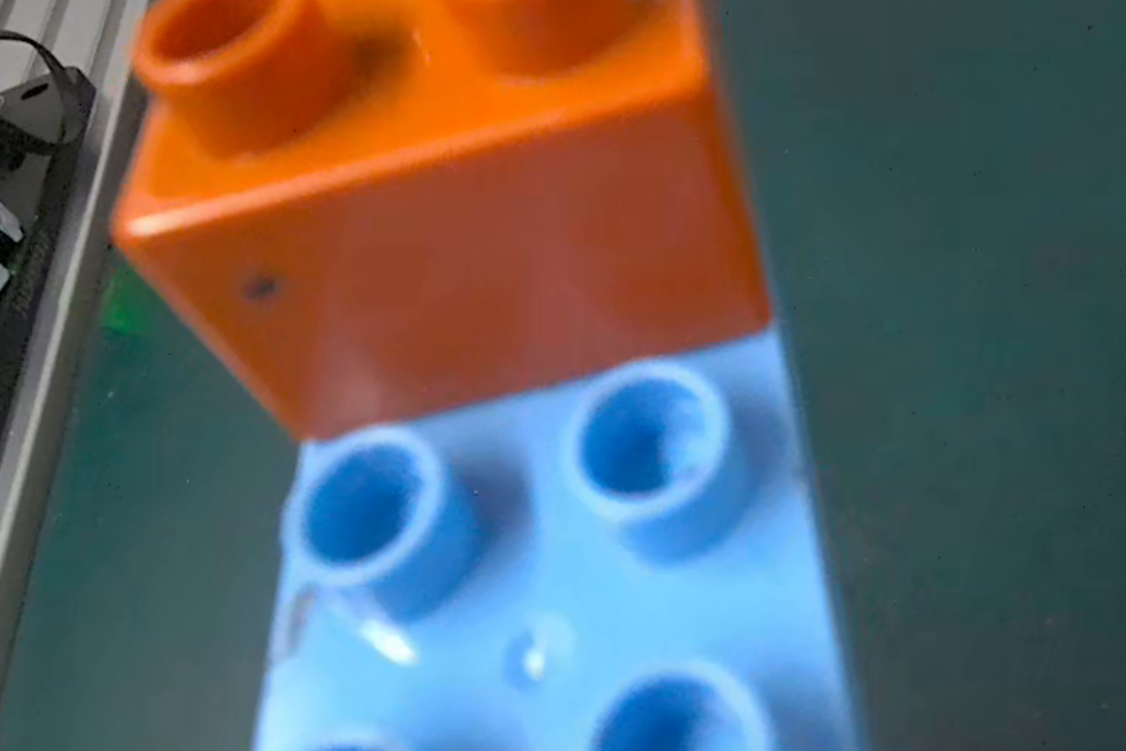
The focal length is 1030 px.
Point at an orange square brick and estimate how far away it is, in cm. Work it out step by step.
Location: (438, 205)
Endpoints: (138, 150), (706, 27)
Size in pixels = √((706 − 138)² + (150 − 27)²) = 581 px
Actual size ≈ 4.0 cm
Distance from the camera = focal length × actual size ÷ size in pixels = 1030 × 4.0 ÷ 581 = 7.1 cm
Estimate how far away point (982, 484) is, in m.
0.21
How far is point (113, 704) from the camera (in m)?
0.23
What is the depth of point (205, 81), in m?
0.07
